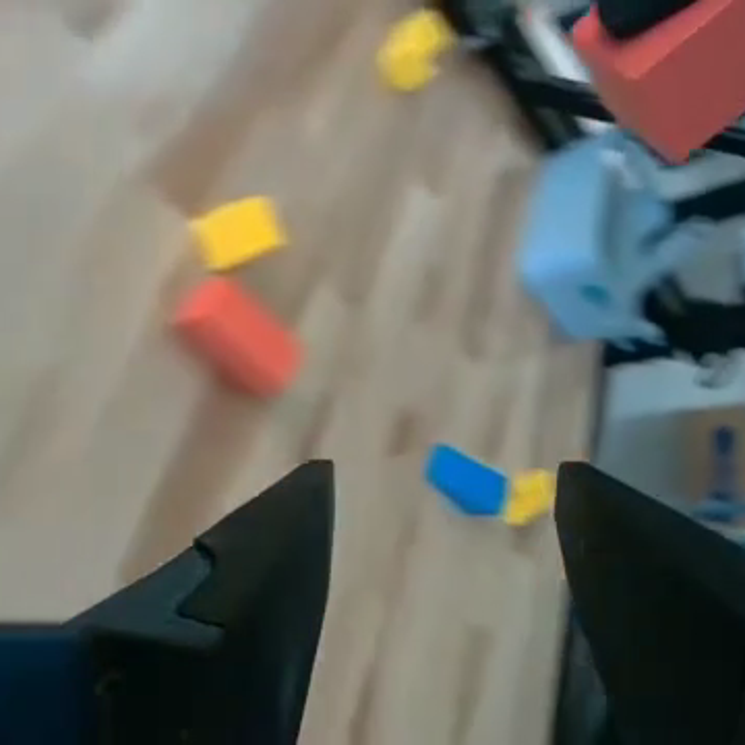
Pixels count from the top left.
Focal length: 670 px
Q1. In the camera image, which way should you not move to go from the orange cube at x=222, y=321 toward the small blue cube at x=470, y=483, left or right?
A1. left

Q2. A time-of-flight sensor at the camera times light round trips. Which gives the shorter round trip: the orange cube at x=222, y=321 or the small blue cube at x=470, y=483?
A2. the orange cube

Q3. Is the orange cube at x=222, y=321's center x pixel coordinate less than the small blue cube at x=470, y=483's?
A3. yes

